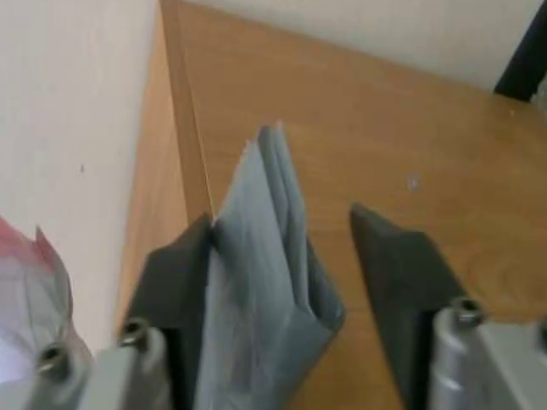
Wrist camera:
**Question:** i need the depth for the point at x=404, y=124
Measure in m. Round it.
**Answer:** 0.35m

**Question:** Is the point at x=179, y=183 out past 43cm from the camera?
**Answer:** No

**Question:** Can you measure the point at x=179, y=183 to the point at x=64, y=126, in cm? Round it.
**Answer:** 19cm

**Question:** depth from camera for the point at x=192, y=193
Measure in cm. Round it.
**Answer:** 21cm

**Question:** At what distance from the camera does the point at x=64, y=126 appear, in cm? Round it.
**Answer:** 35cm

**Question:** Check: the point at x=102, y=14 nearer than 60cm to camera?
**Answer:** Yes

